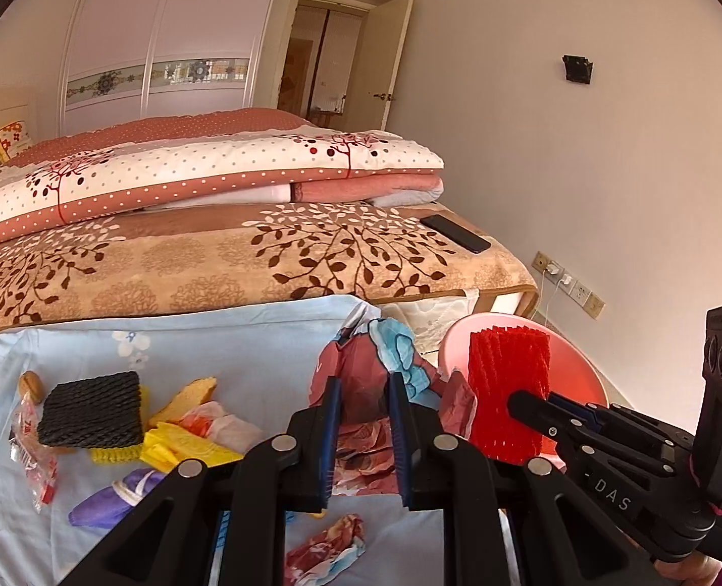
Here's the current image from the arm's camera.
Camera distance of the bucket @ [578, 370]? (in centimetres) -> 32.4 cm.
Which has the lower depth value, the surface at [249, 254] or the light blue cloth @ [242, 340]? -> The light blue cloth @ [242, 340].
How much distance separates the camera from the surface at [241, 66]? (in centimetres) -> 178.6 cm.
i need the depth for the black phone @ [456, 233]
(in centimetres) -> 62.3 cm.
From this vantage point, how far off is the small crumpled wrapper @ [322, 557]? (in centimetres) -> 13.9 cm.
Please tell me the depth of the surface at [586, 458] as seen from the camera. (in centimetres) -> 8.9 cm.
